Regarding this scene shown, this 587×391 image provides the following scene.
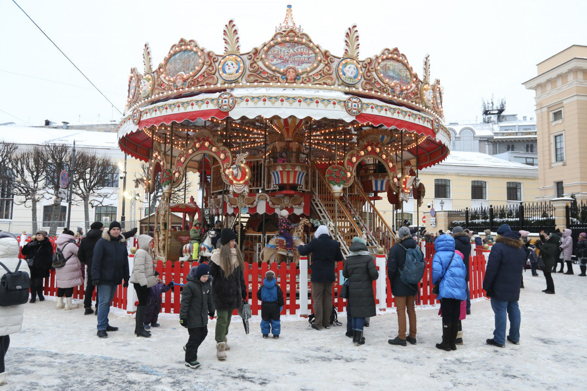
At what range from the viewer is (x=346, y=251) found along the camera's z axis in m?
11.4

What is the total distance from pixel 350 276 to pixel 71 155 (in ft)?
86.9

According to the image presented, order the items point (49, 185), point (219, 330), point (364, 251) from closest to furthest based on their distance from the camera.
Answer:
1. point (219, 330)
2. point (364, 251)
3. point (49, 185)

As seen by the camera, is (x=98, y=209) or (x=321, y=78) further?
(x=98, y=209)

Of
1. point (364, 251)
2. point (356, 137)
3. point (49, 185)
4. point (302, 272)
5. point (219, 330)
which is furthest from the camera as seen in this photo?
point (49, 185)

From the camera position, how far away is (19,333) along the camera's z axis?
6620 mm

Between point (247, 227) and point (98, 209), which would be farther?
point (98, 209)

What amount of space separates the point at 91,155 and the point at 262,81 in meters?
24.4

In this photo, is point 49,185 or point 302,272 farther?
point 49,185

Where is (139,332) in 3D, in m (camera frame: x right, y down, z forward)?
(-2.27, 2.02, 6.49)

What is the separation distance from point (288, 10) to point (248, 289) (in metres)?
7.97

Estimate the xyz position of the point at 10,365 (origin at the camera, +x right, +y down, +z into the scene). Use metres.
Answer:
(-3.27, 1.96, 5.13)

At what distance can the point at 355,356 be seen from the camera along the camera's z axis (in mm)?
5587

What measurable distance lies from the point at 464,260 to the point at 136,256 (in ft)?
18.3

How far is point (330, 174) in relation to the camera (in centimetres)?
1129

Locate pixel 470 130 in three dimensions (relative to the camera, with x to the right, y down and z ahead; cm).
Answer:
(2014, -740, 4896)

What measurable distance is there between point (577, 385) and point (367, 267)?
108 inches

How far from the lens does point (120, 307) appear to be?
856 centimetres

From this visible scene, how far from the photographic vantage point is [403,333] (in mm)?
6171

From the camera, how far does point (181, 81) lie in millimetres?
10014

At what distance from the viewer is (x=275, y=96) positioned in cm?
915

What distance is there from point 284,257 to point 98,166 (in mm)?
22275

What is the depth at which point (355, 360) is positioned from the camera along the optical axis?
543 cm
